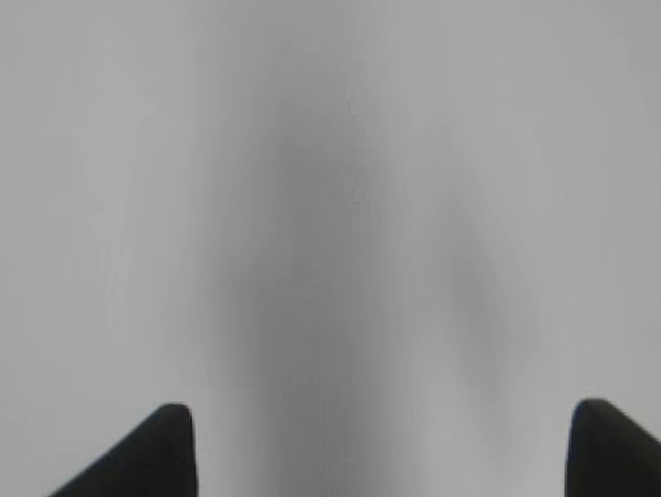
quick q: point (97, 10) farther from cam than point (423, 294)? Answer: Yes.
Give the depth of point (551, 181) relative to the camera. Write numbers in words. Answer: Twenty-eight centimetres.
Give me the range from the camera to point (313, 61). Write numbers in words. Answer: Thirty-one centimetres.
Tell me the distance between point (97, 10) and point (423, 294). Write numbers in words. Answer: Twenty-one centimetres.
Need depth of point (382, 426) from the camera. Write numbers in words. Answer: Twenty-eight centimetres.
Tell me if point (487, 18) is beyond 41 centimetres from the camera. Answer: No.
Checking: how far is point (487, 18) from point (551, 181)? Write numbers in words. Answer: Eight centimetres.
